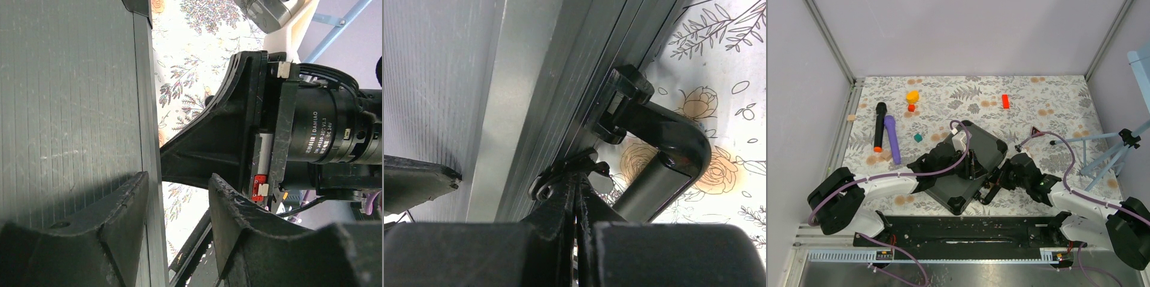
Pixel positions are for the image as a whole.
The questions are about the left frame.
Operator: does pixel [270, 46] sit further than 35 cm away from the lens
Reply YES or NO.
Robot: NO
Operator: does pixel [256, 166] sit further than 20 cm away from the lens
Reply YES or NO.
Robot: NO
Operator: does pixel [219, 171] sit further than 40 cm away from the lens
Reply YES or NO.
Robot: NO
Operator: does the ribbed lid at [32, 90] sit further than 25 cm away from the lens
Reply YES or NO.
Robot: NO
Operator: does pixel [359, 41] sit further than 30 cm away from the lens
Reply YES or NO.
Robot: YES
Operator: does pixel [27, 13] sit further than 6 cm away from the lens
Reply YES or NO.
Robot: YES
